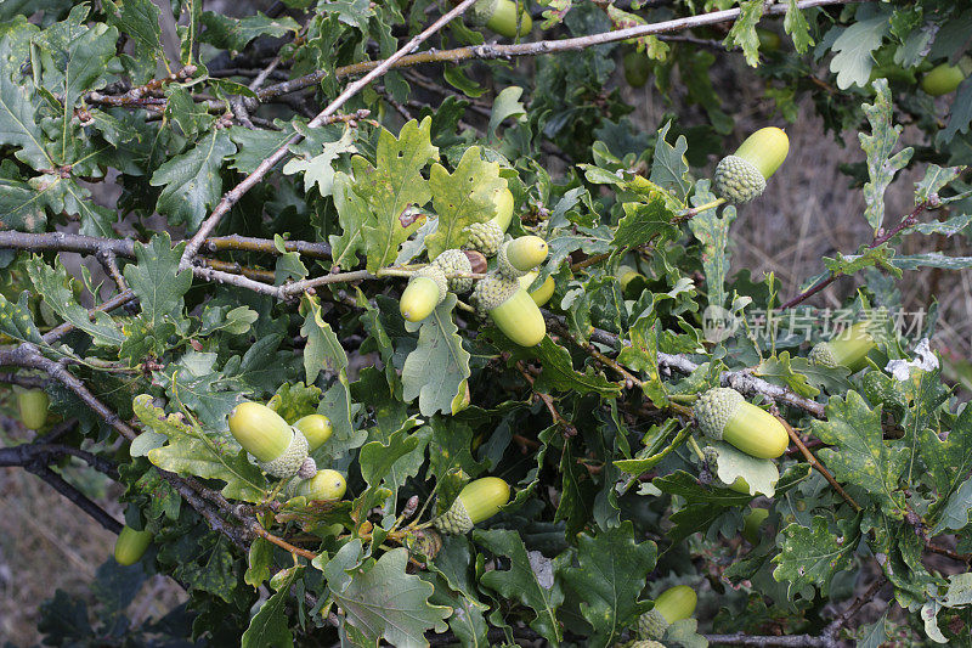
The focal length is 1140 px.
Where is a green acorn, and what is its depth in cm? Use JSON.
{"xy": [740, 423], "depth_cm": 34.5}
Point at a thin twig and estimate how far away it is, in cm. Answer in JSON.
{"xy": [871, 246], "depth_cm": 41.1}
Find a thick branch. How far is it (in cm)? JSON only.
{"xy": [725, 378], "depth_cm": 37.0}
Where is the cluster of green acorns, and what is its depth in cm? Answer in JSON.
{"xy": [495, 285], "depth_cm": 33.7}
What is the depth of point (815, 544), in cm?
35.7
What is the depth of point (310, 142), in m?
0.382
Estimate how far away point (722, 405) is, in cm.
34.6
